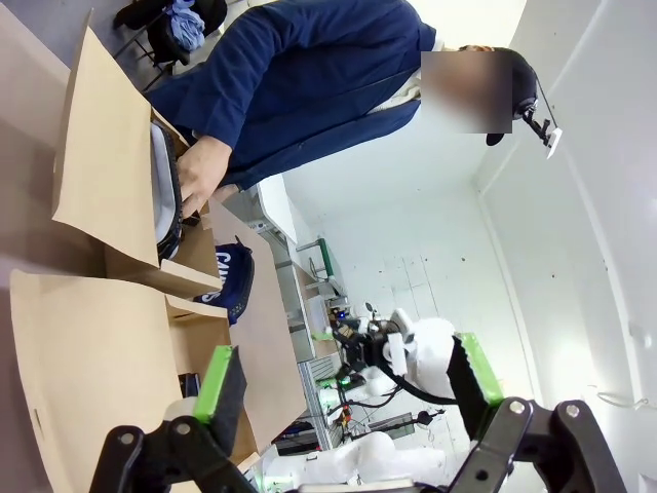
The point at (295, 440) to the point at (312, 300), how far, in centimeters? About 100.6 centimeters.
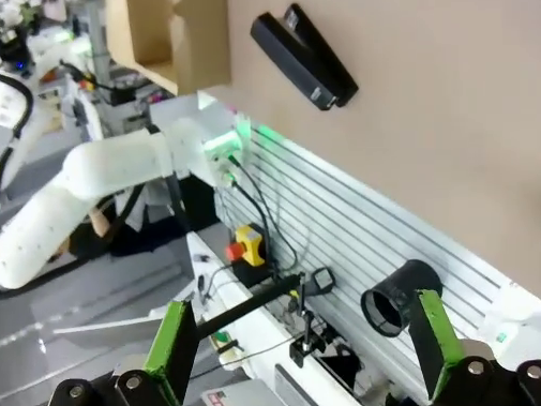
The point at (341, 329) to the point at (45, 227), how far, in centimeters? About 65.7 centimeters.
